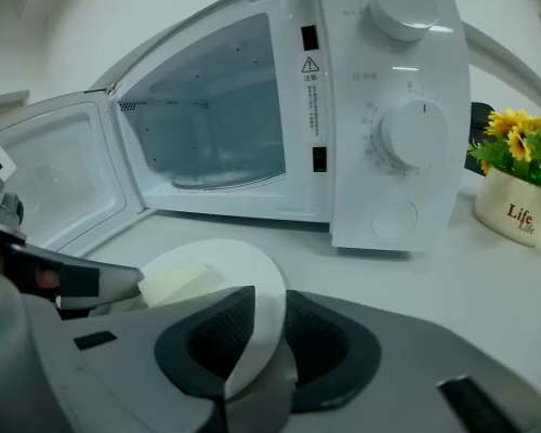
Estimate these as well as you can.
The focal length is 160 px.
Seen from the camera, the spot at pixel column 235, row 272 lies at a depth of 14.4 cm.
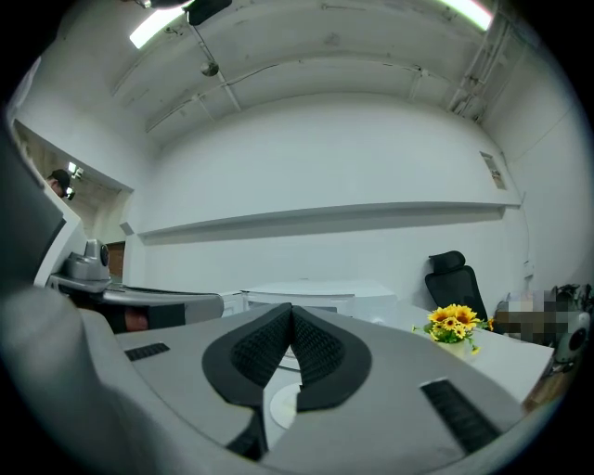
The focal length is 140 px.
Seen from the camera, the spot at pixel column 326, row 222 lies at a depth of 108.9 cm.
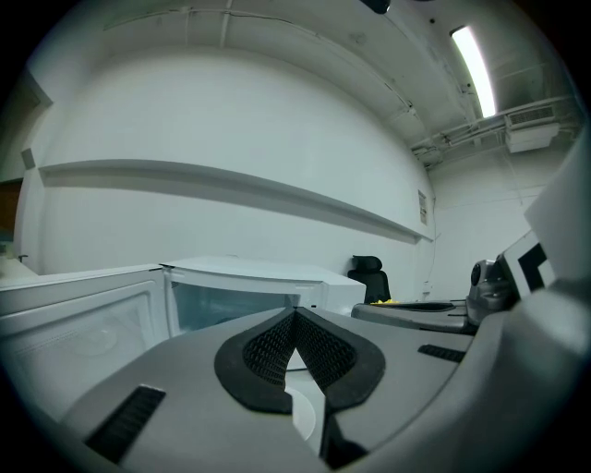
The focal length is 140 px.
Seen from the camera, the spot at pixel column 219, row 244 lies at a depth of 83.6 cm.
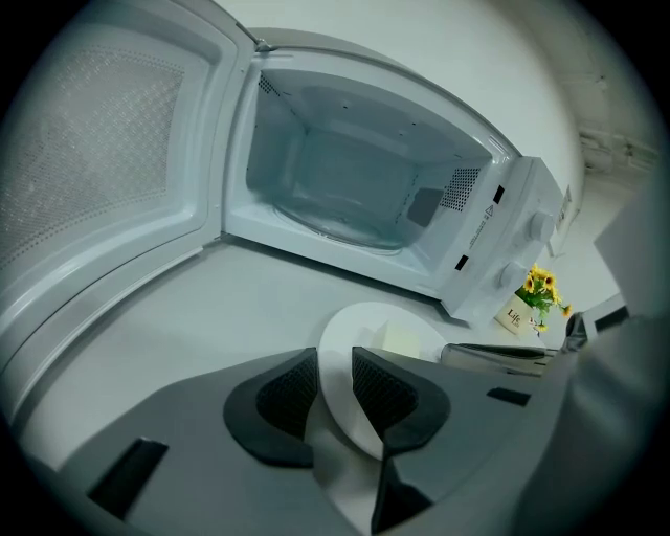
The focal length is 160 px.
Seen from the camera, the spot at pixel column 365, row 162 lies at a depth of 34.6 cm.
